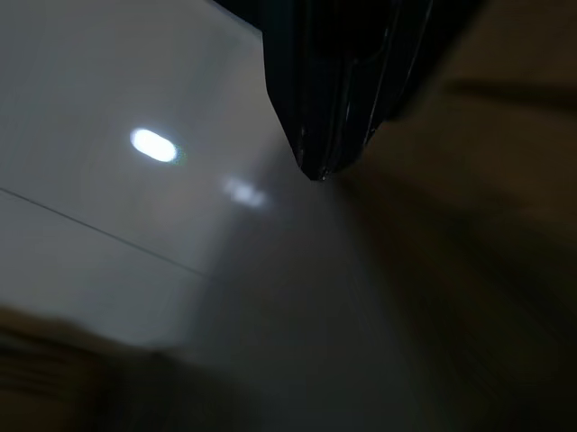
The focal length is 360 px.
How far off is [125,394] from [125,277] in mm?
283

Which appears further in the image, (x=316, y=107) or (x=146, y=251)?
(x=146, y=251)

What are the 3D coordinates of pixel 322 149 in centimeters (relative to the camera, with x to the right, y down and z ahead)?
(0.8, -1.8, 9.1)

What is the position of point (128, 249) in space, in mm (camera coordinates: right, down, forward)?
(-434, 74, 959)

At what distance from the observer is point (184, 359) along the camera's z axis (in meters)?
0.84

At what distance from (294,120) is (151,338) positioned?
0.92 meters

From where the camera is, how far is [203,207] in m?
0.98

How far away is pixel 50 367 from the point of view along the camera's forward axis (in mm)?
814

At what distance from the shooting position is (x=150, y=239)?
97.2 centimetres

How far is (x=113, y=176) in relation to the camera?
0.94 meters

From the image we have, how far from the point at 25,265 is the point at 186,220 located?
0.43m

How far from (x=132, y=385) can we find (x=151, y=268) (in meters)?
0.28

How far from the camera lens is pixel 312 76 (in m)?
0.07

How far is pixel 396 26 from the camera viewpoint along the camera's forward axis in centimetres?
6.3

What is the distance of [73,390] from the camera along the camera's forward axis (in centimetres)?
81.2

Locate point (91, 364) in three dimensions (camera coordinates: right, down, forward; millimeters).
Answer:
(-471, 337, 841)

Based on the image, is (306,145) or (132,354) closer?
(306,145)

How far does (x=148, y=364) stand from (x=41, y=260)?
40.6 cm

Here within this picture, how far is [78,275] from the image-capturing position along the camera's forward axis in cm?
92.8

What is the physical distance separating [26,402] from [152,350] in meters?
0.28

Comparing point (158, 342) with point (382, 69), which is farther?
point (158, 342)
